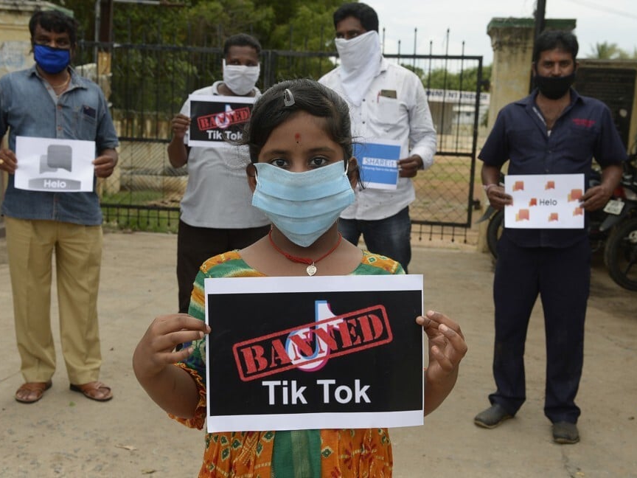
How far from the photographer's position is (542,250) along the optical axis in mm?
3788

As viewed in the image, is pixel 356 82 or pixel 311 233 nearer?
pixel 311 233

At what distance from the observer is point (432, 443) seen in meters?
3.66

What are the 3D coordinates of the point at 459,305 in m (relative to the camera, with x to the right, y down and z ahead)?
(1.23, 0.58, 6.47)

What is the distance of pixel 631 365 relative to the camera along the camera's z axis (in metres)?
5.02

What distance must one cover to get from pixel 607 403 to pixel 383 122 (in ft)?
6.81

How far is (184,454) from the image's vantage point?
3.45 meters

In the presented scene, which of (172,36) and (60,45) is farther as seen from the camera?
(172,36)

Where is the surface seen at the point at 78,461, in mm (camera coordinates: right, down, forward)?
(-1085, 1005, 3341)

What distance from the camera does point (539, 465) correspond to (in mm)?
3478

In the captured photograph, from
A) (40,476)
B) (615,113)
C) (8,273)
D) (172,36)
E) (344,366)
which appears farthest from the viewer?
(172,36)

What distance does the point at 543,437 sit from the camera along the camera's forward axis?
3.79 m

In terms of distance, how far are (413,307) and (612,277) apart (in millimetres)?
5791

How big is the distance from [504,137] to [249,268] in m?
2.53

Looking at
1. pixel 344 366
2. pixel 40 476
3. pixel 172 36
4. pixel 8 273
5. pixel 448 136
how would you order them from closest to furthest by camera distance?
pixel 344 366 < pixel 40 476 < pixel 8 273 < pixel 172 36 < pixel 448 136

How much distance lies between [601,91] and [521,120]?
5041 millimetres

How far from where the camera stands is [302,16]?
884 inches

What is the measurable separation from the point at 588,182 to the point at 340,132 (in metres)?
2.40

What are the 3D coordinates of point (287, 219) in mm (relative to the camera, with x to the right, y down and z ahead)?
(-73, -45, 1720)

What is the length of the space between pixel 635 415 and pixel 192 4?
20918 mm

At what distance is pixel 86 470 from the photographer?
326 cm

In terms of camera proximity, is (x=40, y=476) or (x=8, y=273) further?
(x=8, y=273)

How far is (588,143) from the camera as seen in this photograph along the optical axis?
12.2 ft
